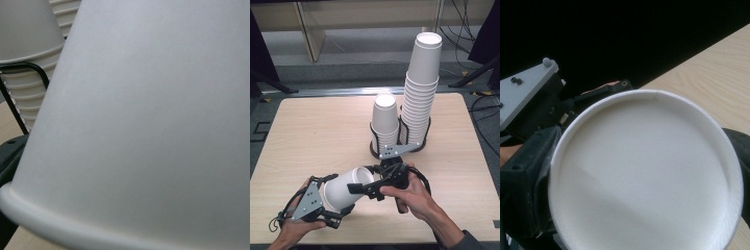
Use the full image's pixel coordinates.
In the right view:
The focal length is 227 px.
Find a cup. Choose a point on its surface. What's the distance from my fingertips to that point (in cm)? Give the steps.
Where the fingertips would meet: at (634, 138), depth ≈ 11.2 cm
Cup: at (641, 172), depth ≈ 7.2 cm
Forward = object depth − fingertip depth = 7.2 − 11.2 = -4.0 cm
Right of the fingertips ≈ -0.1 cm
Down from the fingertips ≈ 0.9 cm
Distance = √(forward² + right² + down²) = √((-4.0)² + (-0.1)² + 0.9²) = 4.1 cm
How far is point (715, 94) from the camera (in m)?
0.37
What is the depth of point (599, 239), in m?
0.07
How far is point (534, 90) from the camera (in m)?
0.16
